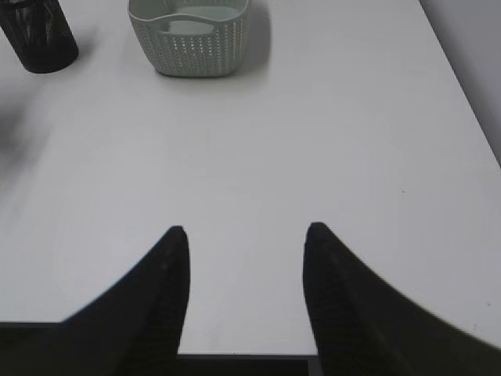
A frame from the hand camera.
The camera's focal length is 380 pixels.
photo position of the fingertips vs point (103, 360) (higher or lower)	higher
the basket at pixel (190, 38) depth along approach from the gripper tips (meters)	0.38
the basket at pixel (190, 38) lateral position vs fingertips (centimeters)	6 left
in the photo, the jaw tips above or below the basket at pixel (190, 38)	below
